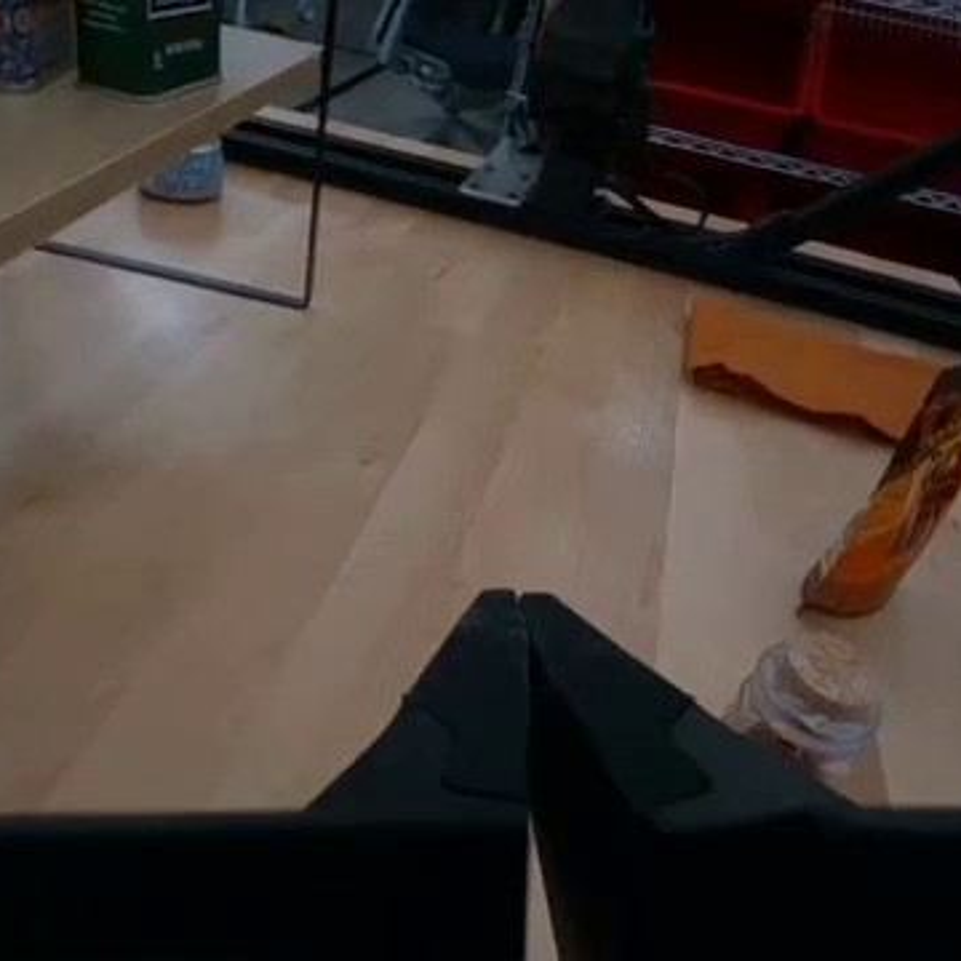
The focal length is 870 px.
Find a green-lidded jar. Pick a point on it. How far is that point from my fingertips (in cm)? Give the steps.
Where the fingertips would meet: pixel (526, 640), depth ≈ 11.0 cm
Green-lidded jar: pixel (148, 38), depth ≈ 30.0 cm
Ahead = object depth − fingertip depth = 30.0 − 11.0 = 19.0 cm
Right of the fingertips ≈ -11.4 cm
Down from the fingertips ≈ -17.7 cm
Distance = √(ahead² + right² + down²) = √(19.0² + (-11.4)² + (-17.7)²) = 28.4 cm
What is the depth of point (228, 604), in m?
0.31
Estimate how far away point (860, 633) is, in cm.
36.0
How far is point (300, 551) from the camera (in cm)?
34.4
